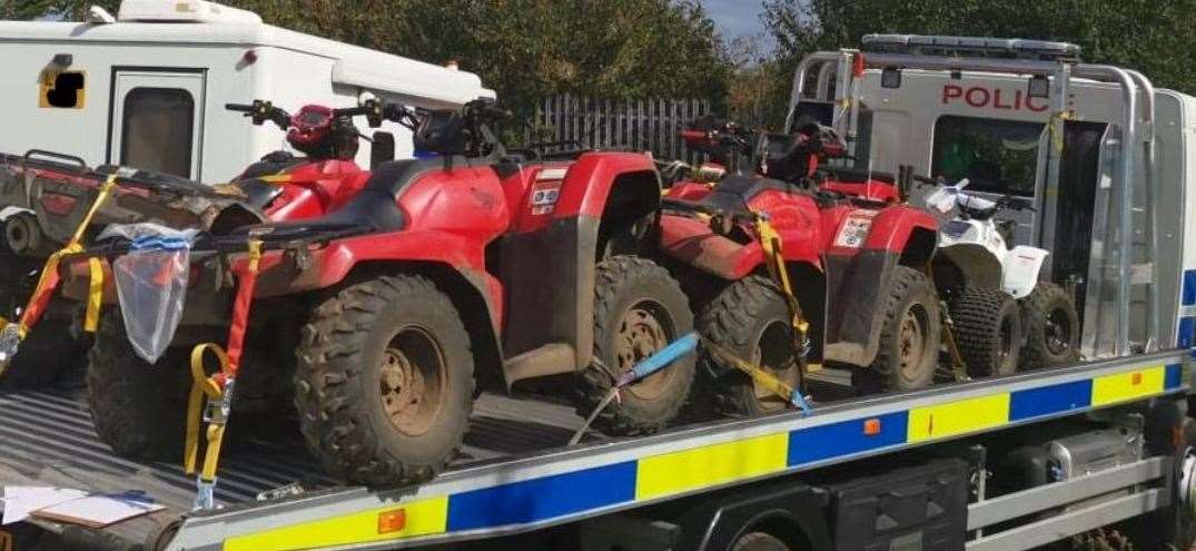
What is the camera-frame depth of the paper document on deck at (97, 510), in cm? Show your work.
Opposite edges: (32, 511), (162, 510)
True size parallel to the image plane ≈ 33.2 cm
Size in the image = √((162 − 32)² + (511 − 510)²) = 130 px
Focal length ≈ 1520 px
Distance from the camera = focal length × true size / size in the image = 1520 × 33.2 / 130 = 388.2 cm
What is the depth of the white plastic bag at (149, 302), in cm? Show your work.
Opposite edges: (151, 222), (151, 364)
True size parallel to the image plane ≈ 38.2 cm
Size in the image = 364 − 222 = 142 px
Distance from the camera = focal length × true size / size in the image = 1520 × 38.2 / 142 = 408.9 cm
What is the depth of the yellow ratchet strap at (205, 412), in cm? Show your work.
Opposite edges: (213, 343), (206, 480)
True size parallel to the image plane ≈ 36.5 cm
Size in the image = √((213 − 206)² + (480 − 343)²) = 137 px
Distance from the camera = focal length × true size / size in the image = 1520 × 36.5 / 137 = 405.0 cm
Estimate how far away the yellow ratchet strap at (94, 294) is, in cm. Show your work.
Opposite edges: (98, 257), (92, 332)
True size parallel to the image plane ≈ 20.7 cm
Size in the image = √((98 − 92)² + (332 − 257)²) = 75 px
Distance from the camera = focal length × true size / size in the image = 1520 × 20.7 / 75 = 419.5 cm
